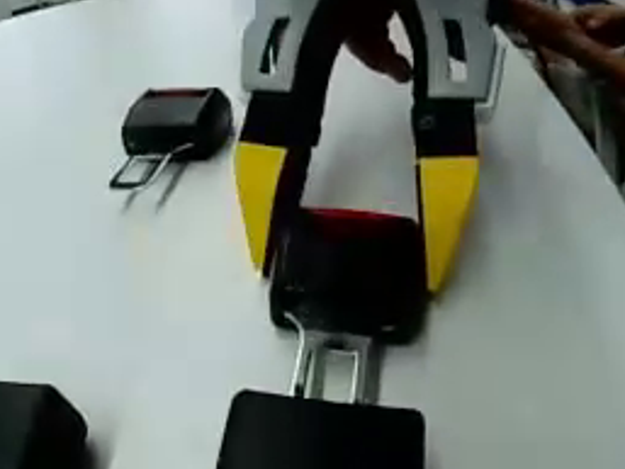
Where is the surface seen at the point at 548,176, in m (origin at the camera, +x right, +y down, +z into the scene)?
(0.123, -0.036, 0.253)

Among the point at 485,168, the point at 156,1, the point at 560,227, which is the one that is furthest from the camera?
the point at 156,1

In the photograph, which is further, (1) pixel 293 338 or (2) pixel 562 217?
(2) pixel 562 217

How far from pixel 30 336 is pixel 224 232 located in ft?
0.29

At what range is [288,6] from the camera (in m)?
0.20

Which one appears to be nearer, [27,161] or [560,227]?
[560,227]

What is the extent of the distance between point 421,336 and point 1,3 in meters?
5.12

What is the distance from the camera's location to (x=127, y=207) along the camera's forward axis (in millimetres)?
226

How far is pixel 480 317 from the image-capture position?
177 mm

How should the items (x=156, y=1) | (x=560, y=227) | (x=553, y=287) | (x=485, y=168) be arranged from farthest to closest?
(x=156, y=1)
(x=485, y=168)
(x=560, y=227)
(x=553, y=287)

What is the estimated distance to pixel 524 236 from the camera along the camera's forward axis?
21.3cm

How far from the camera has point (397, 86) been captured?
327mm

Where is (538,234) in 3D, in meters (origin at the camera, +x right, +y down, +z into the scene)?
(0.100, -0.004, 0.215)

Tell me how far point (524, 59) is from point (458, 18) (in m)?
0.26

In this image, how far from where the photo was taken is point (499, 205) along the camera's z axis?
23.0cm

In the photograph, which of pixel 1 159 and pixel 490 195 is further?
pixel 1 159

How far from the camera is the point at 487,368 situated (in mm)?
160

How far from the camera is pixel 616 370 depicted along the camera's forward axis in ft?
0.52

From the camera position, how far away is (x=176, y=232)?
0.696 feet

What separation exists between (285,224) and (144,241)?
0.199ft

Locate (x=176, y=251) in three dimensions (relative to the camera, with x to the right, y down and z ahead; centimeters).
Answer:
(-5.4, 0.6, 20.2)

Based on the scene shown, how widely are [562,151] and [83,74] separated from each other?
1.133ft

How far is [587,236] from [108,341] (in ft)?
0.68
